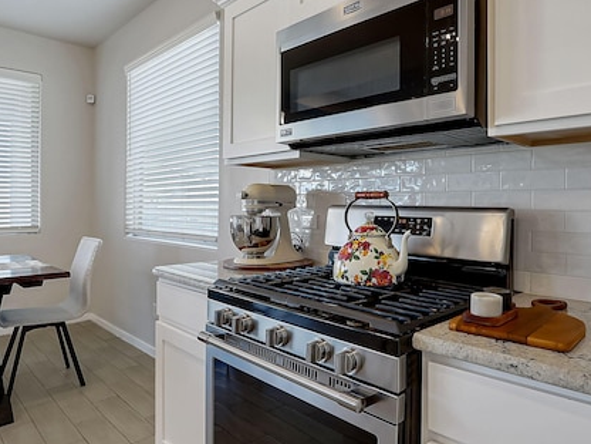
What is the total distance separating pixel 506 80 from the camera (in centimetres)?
109

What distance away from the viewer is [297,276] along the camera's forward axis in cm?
160

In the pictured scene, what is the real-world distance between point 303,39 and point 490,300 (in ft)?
3.61

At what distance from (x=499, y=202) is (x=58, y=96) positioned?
14.4 ft

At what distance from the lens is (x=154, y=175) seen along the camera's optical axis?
3.63 metres

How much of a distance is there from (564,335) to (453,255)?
1.88 feet

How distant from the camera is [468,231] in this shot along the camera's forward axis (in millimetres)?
1390

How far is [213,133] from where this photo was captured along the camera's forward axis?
2.96 metres

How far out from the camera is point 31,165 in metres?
4.37

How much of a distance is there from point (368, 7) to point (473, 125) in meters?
0.50

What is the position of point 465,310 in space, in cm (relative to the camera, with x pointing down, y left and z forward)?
(23, -45, 113)

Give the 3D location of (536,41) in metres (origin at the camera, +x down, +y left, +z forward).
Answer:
(-0.44, -0.59, 1.02)

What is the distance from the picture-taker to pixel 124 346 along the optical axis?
3.85 m

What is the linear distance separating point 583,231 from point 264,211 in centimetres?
121

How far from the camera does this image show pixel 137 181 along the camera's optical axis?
387cm

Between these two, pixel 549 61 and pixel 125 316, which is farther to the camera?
pixel 125 316

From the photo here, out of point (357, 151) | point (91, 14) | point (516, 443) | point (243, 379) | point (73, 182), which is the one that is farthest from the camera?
point (73, 182)

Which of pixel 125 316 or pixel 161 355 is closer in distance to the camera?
pixel 161 355

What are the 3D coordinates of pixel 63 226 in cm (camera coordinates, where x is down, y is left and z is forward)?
(4, 225, 453)

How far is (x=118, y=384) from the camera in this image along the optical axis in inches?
121

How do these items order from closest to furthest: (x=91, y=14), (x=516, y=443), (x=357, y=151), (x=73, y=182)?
(x=516, y=443), (x=357, y=151), (x=91, y=14), (x=73, y=182)

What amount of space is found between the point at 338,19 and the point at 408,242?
0.79 metres
